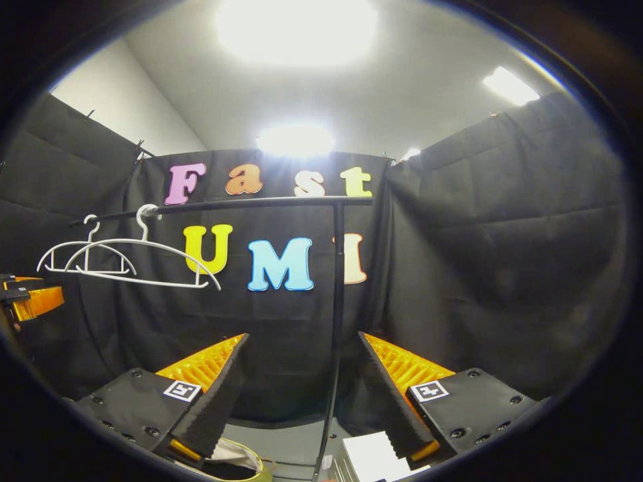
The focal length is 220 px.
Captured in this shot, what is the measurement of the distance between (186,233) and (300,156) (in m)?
0.88

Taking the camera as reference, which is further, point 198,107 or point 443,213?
point 198,107

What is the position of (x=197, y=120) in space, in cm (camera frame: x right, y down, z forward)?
(-159.6, -184.6, 205.7)

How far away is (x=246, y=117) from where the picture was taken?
86.50 inches

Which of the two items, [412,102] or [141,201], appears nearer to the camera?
[141,201]

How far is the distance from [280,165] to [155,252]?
95.0 cm

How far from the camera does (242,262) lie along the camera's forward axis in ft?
3.39

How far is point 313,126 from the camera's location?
246.7 centimetres

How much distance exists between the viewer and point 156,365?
0.70 meters

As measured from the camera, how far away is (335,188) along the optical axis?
1229 mm

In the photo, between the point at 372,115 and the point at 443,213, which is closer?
the point at 443,213

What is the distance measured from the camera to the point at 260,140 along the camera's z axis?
2.60m

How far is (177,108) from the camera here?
171.7 cm

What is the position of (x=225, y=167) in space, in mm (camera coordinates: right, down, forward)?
(-600, -539, 1190)

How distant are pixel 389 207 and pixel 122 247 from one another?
1.60 metres

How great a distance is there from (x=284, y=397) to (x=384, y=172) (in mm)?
1604

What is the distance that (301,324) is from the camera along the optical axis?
0.99 m

